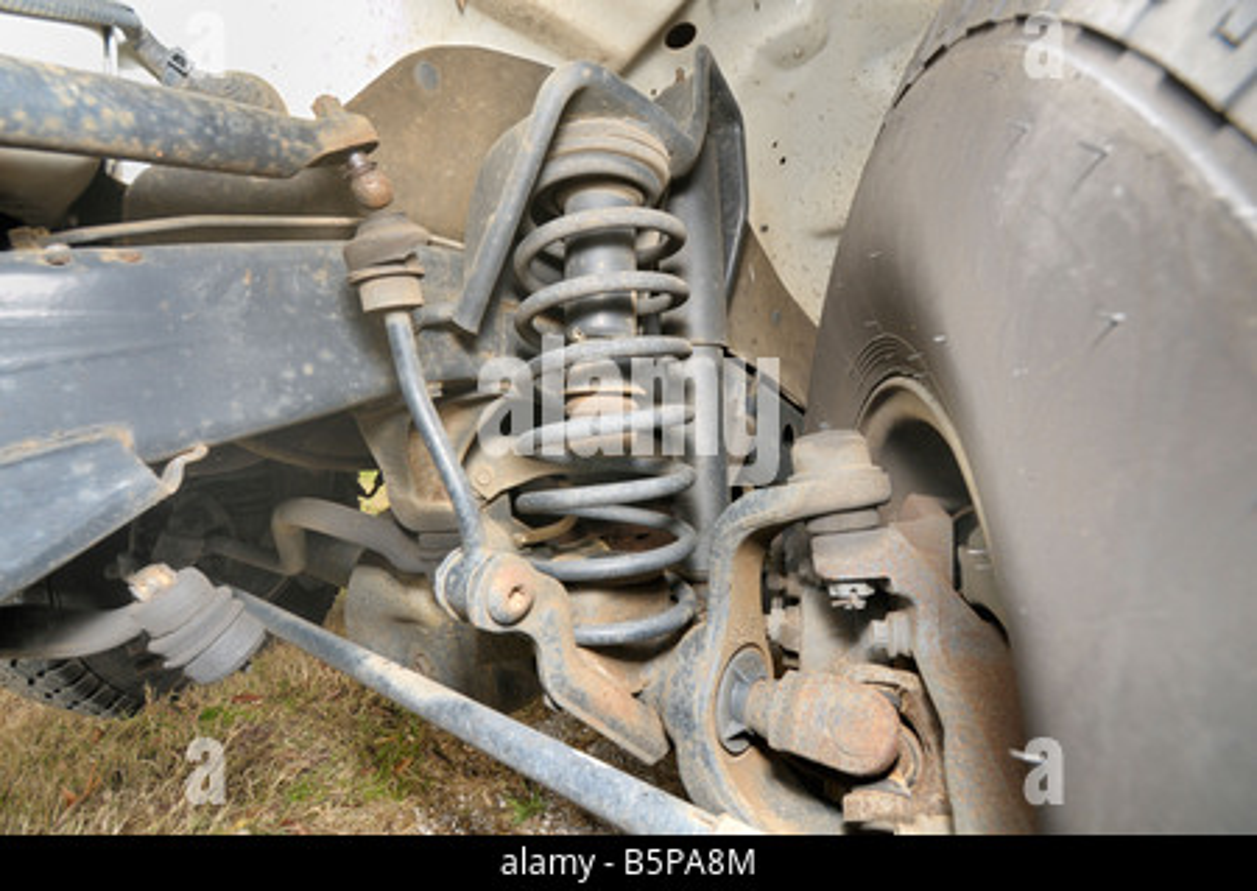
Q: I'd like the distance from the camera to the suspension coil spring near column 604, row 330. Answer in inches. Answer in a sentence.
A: The suspension coil spring near column 604, row 330 appears at a camera distance of 23.2 inches.
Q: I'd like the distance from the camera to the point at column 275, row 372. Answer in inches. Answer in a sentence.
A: The point at column 275, row 372 appears at a camera distance of 21.2 inches.
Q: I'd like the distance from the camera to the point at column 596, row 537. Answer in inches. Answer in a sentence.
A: The point at column 596, row 537 appears at a camera distance of 26.6 inches.
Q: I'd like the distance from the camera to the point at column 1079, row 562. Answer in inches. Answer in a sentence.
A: The point at column 1079, row 562 appears at a camera distance of 13.0 inches.
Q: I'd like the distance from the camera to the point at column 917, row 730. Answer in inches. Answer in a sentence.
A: The point at column 917, row 730 appears at a camera distance of 19.1 inches.
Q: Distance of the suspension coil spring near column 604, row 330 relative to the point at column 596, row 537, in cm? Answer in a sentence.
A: A straight line from the point at column 596, row 537 to the suspension coil spring near column 604, row 330 would be 18.2 centimetres long.
